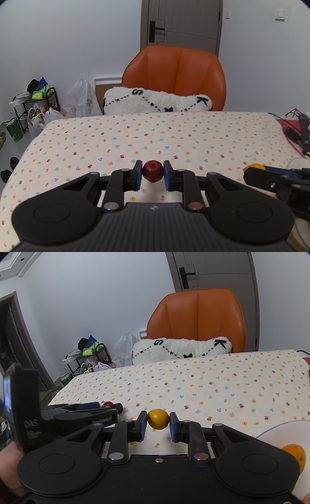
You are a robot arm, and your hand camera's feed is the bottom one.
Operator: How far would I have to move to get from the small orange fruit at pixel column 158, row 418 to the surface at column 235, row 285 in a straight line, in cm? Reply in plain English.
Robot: Straight-line distance, the small orange fruit at pixel column 158, row 418 to the surface at column 235, row 285: 154.2 centimeters.
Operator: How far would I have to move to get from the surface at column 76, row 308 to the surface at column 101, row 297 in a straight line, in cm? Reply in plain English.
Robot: Straight-line distance, the surface at column 76, row 308 to the surface at column 101, row 297: 41.3 centimeters.
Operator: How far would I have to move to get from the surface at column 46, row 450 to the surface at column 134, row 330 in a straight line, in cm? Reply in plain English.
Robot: Straight-line distance, the surface at column 46, row 450 to the surface at column 134, row 330: 164.7 centimeters.
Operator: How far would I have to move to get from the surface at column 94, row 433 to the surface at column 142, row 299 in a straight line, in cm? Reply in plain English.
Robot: Straight-line distance, the surface at column 94, row 433 to the surface at column 142, row 299: 154.3 centimeters.
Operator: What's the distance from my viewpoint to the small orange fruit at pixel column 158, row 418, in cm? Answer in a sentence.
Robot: The camera sees the small orange fruit at pixel column 158, row 418 at a depth of 13.4 centimeters.
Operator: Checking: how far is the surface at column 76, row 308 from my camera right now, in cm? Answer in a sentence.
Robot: The z-distance from the camera to the surface at column 76, row 308 is 147.0 centimeters.
